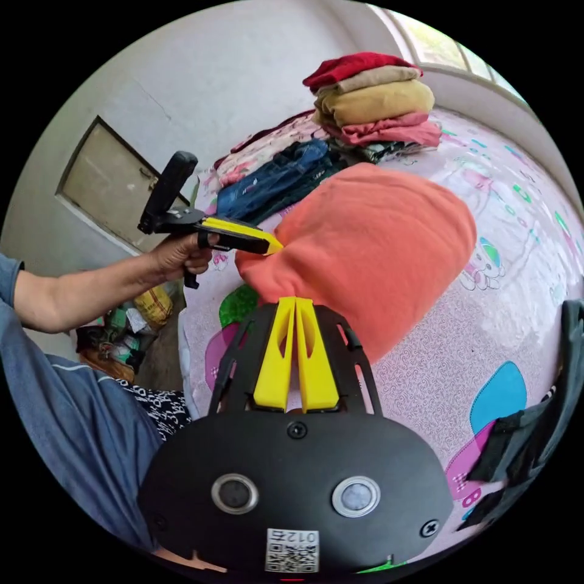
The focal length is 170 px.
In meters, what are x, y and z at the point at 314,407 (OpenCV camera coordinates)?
(0.008, 0.043, 0.059)

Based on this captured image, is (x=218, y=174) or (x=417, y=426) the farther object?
(x=218, y=174)

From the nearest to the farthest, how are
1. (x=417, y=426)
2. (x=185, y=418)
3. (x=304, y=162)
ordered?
(x=417, y=426)
(x=185, y=418)
(x=304, y=162)

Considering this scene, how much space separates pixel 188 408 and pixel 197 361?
13.5 centimetres

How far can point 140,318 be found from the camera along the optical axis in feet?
6.881

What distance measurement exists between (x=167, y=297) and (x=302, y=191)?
2541 millimetres

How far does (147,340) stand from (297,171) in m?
3.243

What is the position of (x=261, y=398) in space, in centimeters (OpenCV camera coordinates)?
(-1.2, 3.9, 5.9)

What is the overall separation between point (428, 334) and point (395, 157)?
619 mm

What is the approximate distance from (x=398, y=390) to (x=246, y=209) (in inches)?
22.58

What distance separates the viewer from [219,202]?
0.589 meters

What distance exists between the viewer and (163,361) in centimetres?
184.1

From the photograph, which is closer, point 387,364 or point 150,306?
point 387,364

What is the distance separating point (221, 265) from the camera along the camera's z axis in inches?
19.57

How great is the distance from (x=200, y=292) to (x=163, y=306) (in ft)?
7.251

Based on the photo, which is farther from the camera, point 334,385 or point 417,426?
point 417,426

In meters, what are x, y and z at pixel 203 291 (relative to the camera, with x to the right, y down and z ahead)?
(-0.279, -0.019, 0.484)

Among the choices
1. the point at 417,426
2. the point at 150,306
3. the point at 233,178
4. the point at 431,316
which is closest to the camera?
the point at 417,426

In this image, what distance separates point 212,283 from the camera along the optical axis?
1.576 ft

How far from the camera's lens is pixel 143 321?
7.005 feet

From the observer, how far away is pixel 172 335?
1945 mm

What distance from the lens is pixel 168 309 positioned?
2.091 m

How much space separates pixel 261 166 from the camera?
589 millimetres
